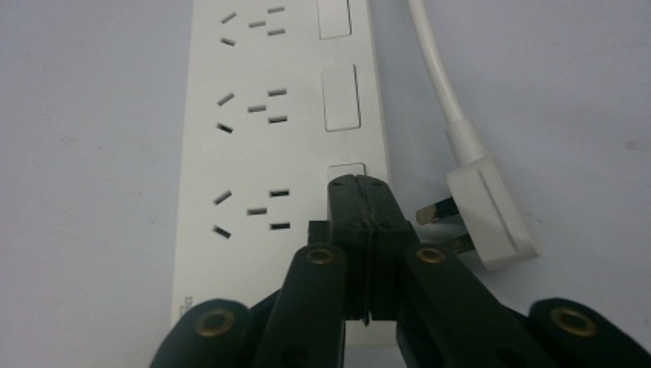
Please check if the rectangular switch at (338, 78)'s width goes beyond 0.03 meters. No
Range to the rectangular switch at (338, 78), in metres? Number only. 0.135
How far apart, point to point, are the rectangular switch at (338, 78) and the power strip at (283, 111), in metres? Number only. 0.026
